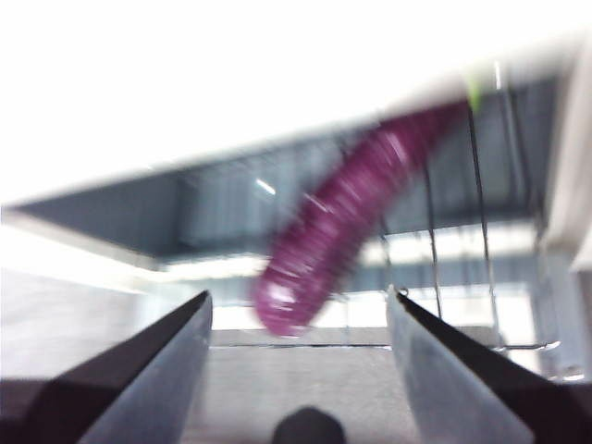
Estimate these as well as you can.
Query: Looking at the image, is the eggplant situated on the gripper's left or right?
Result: right
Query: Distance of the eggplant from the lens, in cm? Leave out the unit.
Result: 18.2
